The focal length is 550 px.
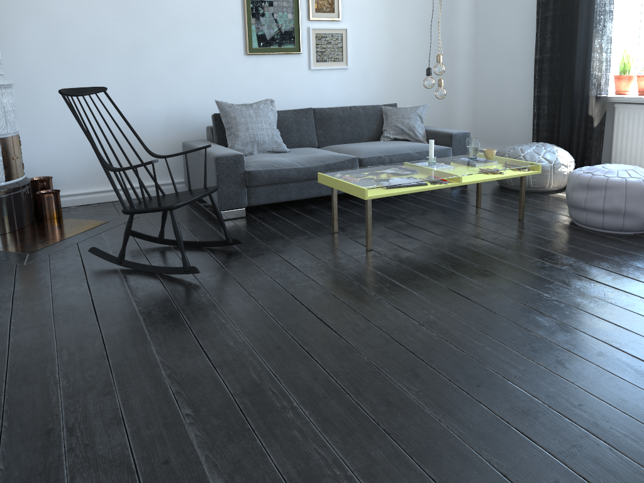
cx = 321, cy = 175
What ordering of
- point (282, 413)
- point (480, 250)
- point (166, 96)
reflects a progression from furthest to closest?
1. point (166, 96)
2. point (480, 250)
3. point (282, 413)

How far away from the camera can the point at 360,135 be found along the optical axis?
5278 mm

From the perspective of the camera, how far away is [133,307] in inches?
102

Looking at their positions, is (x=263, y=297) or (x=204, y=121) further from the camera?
(x=204, y=121)

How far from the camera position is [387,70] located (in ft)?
19.1

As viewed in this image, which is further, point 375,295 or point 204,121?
point 204,121

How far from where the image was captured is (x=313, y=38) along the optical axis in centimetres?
538

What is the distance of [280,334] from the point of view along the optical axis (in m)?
2.30

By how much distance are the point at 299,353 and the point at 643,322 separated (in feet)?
4.74

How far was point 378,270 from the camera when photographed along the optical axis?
2.98 meters

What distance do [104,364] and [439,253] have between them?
191 cm

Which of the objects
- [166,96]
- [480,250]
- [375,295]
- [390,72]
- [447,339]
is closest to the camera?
[447,339]

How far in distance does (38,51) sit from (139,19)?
82 cm

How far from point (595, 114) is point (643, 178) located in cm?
154

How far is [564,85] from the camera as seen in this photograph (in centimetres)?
512

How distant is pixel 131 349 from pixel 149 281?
0.74m

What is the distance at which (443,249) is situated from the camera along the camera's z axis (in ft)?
10.8

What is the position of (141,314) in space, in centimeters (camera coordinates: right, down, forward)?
(-82, 63, 252)

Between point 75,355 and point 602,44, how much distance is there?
4595 millimetres

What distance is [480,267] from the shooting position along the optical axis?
2.99 m

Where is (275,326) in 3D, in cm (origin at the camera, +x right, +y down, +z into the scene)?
(-20, 65, 236)

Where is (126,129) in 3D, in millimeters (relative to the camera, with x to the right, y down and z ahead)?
(-1674, -395, 4732)

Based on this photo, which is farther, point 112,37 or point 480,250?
point 112,37
